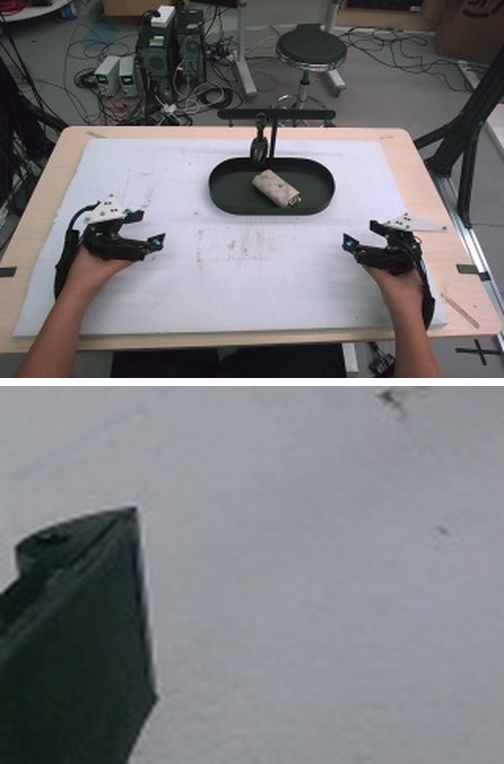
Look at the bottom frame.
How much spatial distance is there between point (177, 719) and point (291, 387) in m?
0.09

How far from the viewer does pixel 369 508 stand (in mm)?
184

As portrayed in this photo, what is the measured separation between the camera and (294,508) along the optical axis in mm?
185

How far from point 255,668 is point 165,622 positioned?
2.1 cm

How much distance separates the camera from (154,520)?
0.19 metres

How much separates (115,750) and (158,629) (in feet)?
0.24

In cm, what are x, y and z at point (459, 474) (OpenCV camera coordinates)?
(4.7, -2.3, 18.9)

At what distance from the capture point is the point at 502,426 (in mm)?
197

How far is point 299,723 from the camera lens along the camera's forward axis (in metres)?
0.15

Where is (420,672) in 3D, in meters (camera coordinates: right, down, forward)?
(0.032, 0.018, 0.158)

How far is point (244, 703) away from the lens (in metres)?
0.16

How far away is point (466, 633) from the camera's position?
16.3 cm

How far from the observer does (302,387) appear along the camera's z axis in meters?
0.21

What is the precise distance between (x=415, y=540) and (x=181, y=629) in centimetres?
5.2

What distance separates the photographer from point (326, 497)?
0.19m

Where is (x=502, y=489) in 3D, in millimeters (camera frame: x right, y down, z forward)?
(57, -19, 185)

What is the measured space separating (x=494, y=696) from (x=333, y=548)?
0.05 metres
